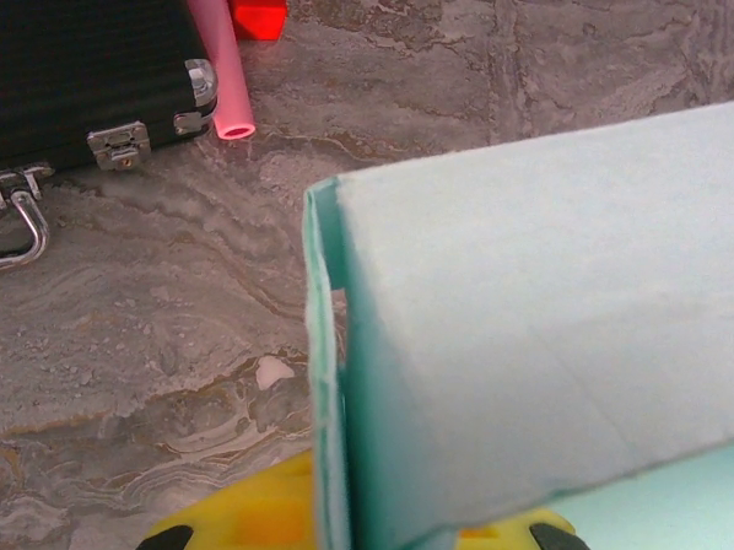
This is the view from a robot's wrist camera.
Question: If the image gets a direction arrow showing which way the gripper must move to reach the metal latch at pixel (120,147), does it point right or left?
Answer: left

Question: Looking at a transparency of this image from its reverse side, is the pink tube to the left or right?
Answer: right

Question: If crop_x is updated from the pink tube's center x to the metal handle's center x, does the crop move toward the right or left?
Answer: left

